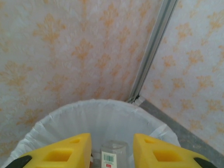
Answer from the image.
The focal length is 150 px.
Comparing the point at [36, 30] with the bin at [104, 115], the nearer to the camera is the point at [36, 30].
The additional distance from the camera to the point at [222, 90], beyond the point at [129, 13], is 0.114 m.
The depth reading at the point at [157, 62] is 0.620 m.
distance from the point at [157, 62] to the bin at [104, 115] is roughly 0.397 m
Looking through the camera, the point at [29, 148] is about 0.227 m away.
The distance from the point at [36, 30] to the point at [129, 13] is 0.240 m.
